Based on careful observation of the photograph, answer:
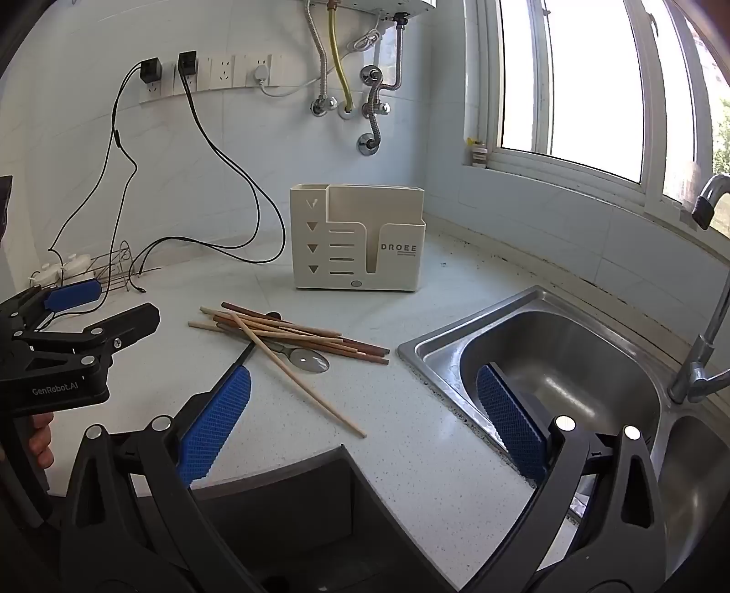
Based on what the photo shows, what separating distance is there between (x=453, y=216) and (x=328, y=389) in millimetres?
664

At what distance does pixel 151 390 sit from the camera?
0.797 feet

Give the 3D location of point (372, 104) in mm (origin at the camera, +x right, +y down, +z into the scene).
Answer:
(24, -445, 570)

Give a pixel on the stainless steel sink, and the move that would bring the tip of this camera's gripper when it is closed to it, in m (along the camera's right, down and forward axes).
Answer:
[546, 355], offset (0.354, 0.092, 0.318)

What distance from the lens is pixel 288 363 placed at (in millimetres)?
309

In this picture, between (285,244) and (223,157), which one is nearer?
(223,157)

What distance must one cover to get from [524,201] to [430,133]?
14.96 inches

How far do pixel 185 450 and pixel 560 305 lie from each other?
1.918 feet

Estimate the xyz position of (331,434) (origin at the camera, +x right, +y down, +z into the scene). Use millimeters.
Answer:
(-29, 133, 231)

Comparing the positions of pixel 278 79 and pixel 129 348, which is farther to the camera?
pixel 278 79

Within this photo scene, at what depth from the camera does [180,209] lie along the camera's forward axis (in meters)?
0.532

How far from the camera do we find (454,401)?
0.854 feet

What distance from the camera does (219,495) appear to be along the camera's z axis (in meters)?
0.171

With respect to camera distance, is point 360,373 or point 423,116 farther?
point 423,116

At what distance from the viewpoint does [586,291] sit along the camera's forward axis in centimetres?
45.4

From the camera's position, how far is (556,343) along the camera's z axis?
43.1cm

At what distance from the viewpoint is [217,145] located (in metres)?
0.513

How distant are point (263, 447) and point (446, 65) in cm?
95.9
